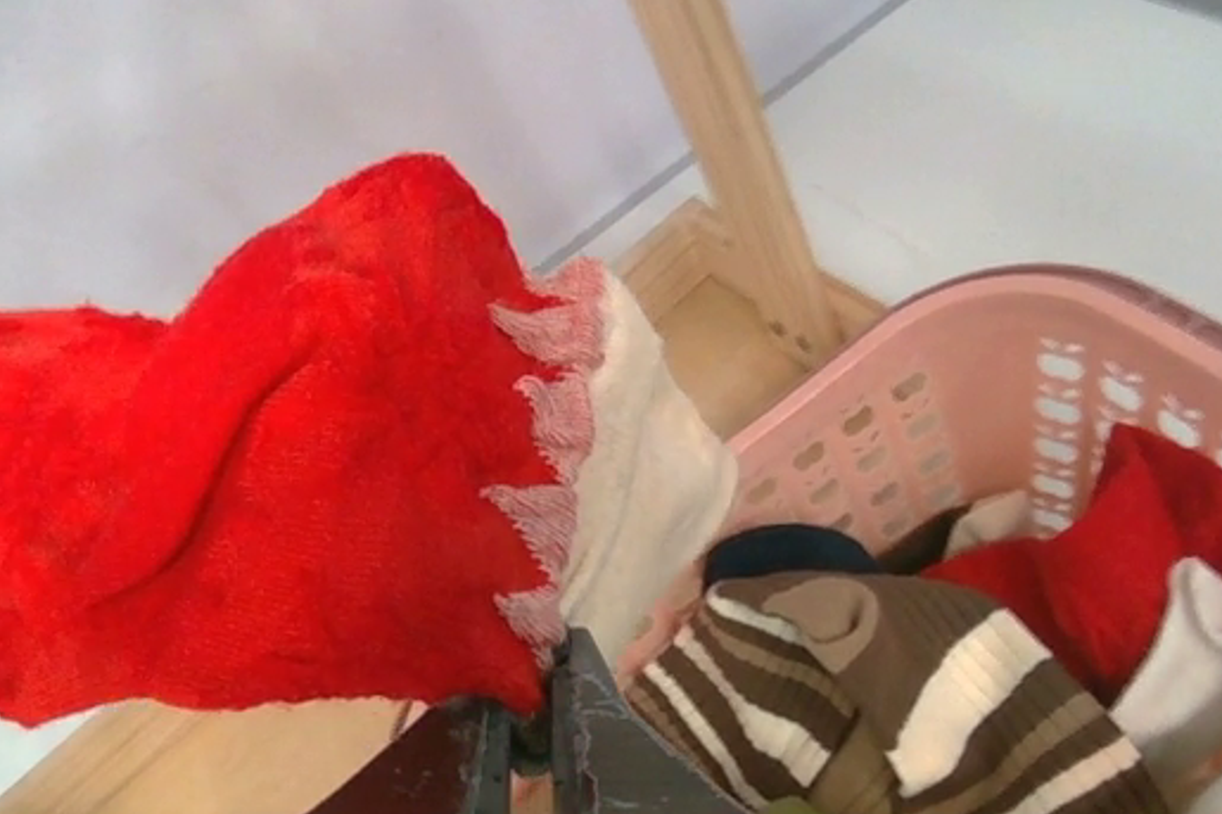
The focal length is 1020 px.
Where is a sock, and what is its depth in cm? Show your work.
Position in the image: (1083, 582)
Opposite edges: (1028, 627), (1191, 451)
Size in the image = √((1191 − 1028)² + (627 − 451)²) = 240 px
Real size ≈ 7.4 cm
Distance from the camera = focal length × real size / size in the image = 1020 × 7.4 / 240 = 31.4 cm
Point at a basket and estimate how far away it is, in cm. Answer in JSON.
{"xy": [964, 409], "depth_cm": 38.5}
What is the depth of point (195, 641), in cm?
12.4
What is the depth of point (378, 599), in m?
0.12
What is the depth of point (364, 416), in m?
0.12
